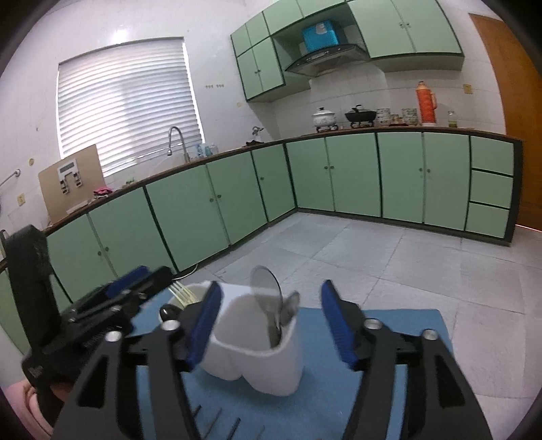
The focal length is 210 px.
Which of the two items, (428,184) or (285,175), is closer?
(428,184)

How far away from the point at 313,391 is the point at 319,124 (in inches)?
80.06

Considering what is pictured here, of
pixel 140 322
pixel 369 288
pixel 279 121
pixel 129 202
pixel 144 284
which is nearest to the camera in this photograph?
pixel 144 284

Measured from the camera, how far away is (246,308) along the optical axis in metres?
0.205

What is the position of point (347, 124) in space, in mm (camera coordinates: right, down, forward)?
(806, -1124, 1884)

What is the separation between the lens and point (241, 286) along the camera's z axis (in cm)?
23.0

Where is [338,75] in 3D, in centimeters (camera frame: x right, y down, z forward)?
(70.0, -162.9, 164.3)

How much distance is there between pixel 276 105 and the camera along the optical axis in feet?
7.821

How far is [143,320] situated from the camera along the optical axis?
357 mm

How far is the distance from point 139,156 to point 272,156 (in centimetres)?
125.1

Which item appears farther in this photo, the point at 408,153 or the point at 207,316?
the point at 408,153

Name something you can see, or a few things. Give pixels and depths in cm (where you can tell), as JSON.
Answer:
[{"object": "large metal spoon", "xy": [268, 288]}, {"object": "smaller spoon", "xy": [290, 310], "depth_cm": 17.5}, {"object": "holder", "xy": [257, 366], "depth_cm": 15.0}, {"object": "fork", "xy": [183, 294], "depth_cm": 23.1}, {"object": "mat", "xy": [415, 320], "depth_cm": 23.7}]

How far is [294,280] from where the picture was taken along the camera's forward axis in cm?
118.8

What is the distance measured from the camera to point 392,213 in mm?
1461

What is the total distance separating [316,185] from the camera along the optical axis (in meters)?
1.904

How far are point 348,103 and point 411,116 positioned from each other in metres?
0.865

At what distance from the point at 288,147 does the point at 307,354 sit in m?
1.963

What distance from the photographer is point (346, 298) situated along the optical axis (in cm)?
95.9
